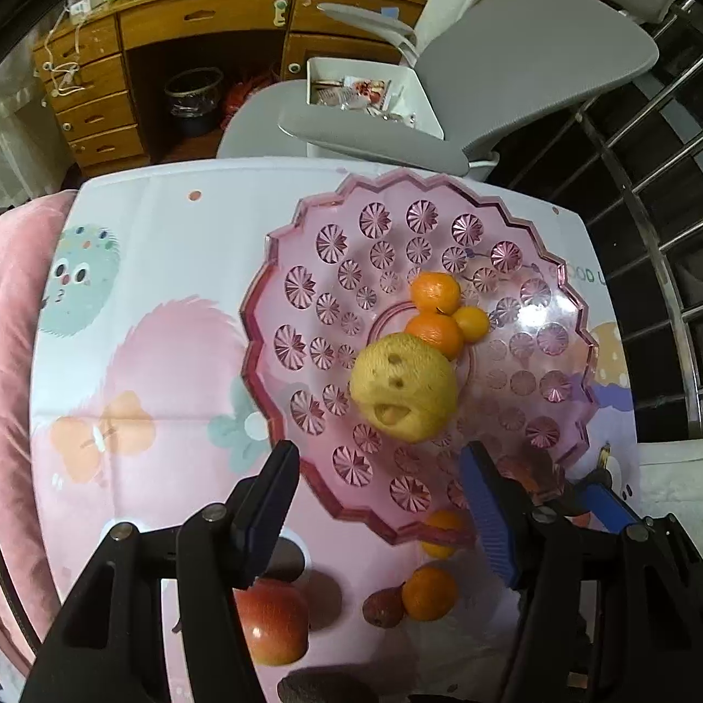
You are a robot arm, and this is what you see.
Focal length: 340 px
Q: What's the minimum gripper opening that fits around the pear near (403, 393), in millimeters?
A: 70 millimeters.
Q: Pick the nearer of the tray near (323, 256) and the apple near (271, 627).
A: The apple.
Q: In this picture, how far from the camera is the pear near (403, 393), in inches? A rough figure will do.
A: 8 inches.
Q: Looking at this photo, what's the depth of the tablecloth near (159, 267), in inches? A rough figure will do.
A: 9 inches.
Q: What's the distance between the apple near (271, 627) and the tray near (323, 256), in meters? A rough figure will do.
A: 0.25 meters.
